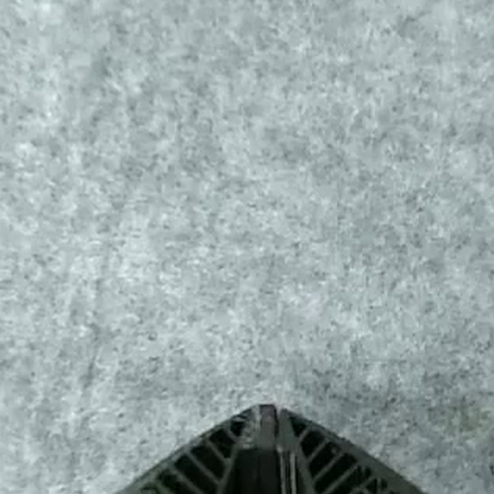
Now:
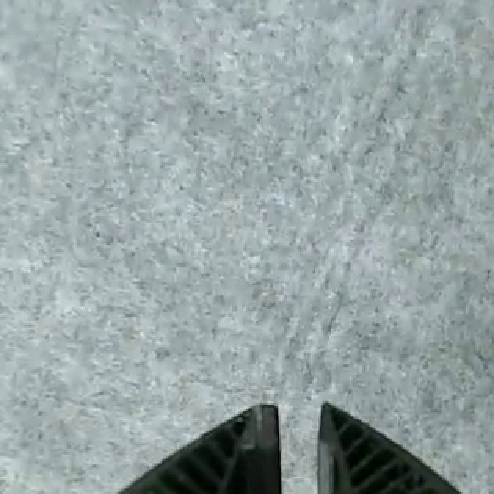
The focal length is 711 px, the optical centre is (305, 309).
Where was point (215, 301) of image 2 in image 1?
out of view
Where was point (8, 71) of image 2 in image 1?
out of view
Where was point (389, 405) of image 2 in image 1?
hidden
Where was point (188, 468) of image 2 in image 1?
on the gripper
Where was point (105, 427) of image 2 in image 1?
out of view
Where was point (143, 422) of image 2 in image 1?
out of view
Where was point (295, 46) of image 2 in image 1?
out of view
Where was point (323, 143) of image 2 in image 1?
[32, 123]
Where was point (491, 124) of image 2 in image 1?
[254, 46]
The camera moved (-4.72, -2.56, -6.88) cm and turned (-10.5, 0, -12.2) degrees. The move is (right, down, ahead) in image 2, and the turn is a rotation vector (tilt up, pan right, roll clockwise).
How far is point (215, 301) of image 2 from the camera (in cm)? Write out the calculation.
In image 1: out of view, so can't triangulate
Estimated depth ~ 20.7 cm
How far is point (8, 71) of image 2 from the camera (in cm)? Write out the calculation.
In image 1: out of view, so can't triangulate
Estimated depth ~ 20.7 cm
